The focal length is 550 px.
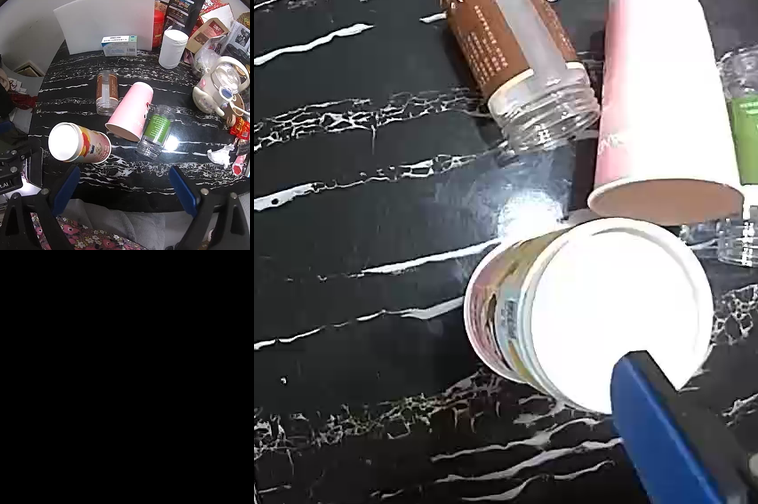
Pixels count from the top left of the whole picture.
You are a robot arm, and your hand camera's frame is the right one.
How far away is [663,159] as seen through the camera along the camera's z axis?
25.5cm

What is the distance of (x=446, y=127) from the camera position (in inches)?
12.97

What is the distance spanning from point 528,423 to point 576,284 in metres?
0.181

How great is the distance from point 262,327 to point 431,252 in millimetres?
114

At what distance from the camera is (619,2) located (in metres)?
0.298

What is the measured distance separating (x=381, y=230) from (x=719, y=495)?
0.892 ft

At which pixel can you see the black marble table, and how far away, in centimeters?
(275, 125), 31.8 centimeters

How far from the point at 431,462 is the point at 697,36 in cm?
29.3

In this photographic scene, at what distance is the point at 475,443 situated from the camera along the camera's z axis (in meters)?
0.315

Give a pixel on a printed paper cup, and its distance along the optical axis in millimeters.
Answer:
[575, 312], 164 millimeters

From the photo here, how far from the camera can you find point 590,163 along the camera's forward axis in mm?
337

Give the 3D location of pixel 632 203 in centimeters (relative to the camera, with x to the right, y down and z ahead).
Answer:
(7.0, -2.6, 29.6)

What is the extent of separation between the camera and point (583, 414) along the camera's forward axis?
0.324 meters

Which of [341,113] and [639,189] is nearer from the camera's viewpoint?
[639,189]

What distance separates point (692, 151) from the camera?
0.836 ft

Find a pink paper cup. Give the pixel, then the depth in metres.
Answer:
(659, 99), 0.267 metres

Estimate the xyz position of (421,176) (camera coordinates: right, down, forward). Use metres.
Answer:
(-0.051, -0.046, 0.325)

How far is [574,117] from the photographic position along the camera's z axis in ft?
0.933

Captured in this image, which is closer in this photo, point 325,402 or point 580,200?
point 325,402

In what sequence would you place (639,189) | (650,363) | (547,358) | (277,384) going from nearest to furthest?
(650,363), (547,358), (639,189), (277,384)
